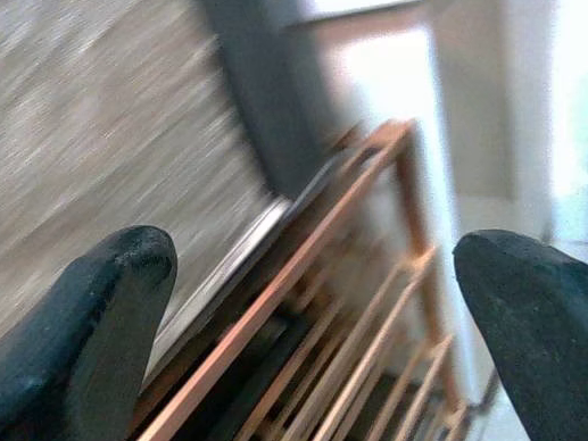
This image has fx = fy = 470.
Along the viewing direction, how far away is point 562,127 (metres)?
0.871 m
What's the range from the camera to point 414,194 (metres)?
0.542 m
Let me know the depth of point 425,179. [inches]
20.5 in
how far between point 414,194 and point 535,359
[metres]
0.479 m
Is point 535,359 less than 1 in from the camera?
no
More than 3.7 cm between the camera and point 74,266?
yes
